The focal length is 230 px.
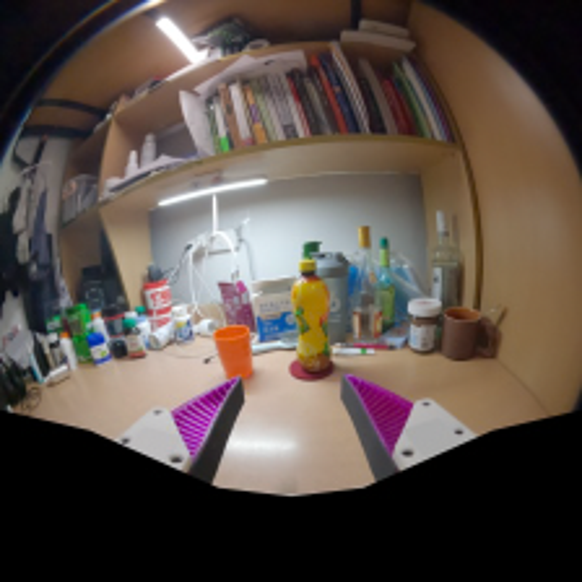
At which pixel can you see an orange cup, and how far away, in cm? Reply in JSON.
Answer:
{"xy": [235, 352], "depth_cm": 40.8}

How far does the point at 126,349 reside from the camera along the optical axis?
1.708ft

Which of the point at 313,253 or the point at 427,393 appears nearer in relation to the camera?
the point at 427,393

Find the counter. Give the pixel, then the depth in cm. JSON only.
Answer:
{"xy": [292, 430], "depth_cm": 27.7}

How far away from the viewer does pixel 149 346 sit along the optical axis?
22.25 inches

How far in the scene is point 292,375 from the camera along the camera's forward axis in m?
0.426

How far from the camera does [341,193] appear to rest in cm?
75.9

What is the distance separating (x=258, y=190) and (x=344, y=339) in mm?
615

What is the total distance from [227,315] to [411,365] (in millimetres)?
541

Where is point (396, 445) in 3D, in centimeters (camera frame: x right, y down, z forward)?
(4.0, 6.0, 6.4)

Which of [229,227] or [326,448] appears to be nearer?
[326,448]

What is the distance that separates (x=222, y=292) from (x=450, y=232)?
691 mm

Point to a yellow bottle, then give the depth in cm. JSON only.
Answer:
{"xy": [313, 318], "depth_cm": 39.2}

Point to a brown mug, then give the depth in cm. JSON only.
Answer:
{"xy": [466, 333], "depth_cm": 34.9}

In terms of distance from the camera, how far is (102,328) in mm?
517

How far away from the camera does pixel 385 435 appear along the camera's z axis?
7.6cm

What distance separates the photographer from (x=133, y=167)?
0.468 meters

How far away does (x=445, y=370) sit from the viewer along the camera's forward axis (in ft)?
1.140

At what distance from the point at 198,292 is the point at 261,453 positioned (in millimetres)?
736

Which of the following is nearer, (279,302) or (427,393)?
(427,393)

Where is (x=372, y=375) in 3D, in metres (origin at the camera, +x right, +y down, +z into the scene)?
(0.153, 0.163, 0.391)
